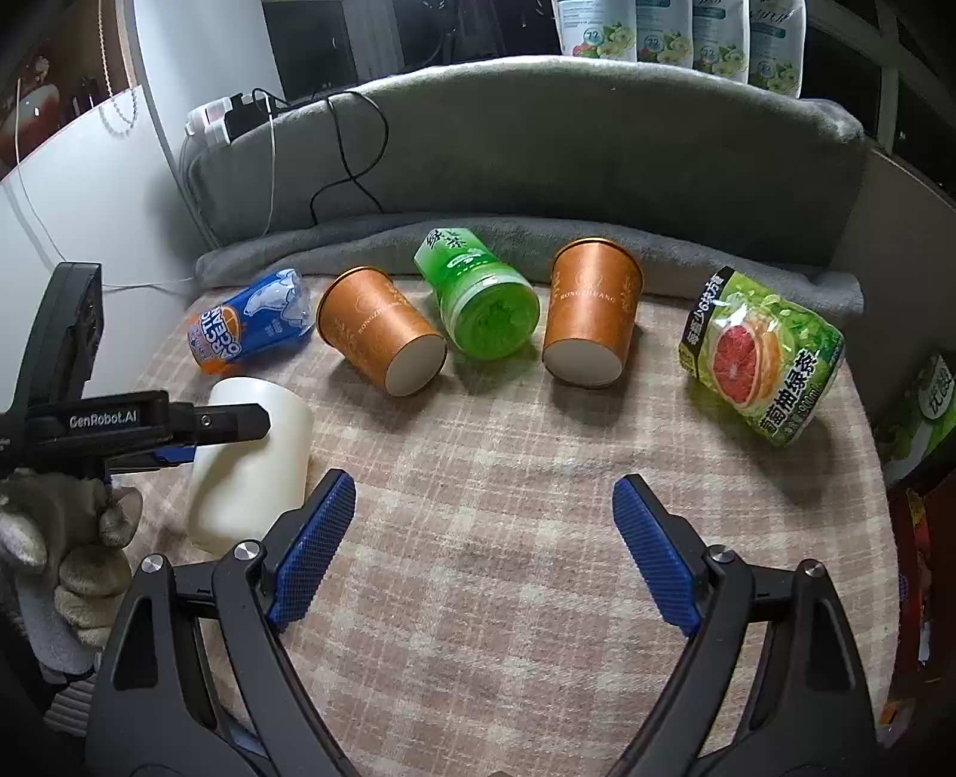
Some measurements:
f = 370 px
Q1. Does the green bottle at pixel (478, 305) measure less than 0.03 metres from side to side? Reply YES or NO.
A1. NO

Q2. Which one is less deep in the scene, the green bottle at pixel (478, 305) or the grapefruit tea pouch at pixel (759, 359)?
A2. the grapefruit tea pouch

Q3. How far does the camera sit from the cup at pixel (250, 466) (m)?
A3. around 0.157 metres

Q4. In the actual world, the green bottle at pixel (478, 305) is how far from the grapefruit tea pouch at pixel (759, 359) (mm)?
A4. around 171 millimetres

